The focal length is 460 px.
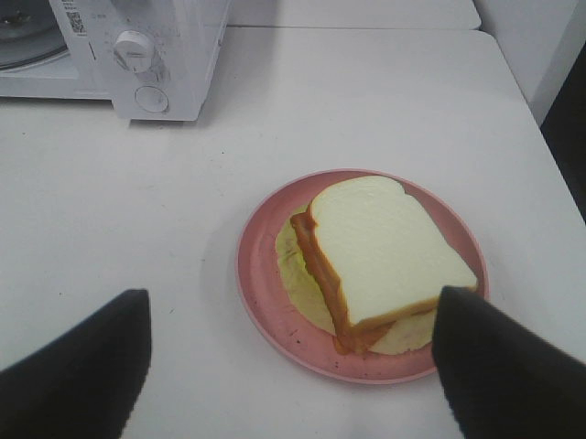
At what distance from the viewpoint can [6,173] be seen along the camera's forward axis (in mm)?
498

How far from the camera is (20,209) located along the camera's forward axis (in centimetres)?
46.4

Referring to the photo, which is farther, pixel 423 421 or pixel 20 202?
pixel 20 202

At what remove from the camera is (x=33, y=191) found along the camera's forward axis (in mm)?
481

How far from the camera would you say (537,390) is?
0.254ft

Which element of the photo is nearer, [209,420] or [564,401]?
[564,401]

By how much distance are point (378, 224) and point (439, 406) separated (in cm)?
14.3

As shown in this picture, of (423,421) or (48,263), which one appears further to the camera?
(48,263)

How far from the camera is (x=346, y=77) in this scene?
2.016 feet

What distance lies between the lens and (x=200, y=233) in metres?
0.44

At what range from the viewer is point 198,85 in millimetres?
520

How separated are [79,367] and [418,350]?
31.0 cm

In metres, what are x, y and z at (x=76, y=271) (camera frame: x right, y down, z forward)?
(-0.195, 0.063, 0.415)

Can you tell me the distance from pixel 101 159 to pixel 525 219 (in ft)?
1.48

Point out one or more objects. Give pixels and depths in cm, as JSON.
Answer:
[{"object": "pink plate", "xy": [261, 284], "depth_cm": 39.4}, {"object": "sandwich", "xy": [385, 257], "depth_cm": 36.1}]

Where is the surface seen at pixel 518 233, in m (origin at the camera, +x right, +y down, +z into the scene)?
(0.216, 0.031, 0.441)

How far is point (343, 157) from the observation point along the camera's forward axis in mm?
512

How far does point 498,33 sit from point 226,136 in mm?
437
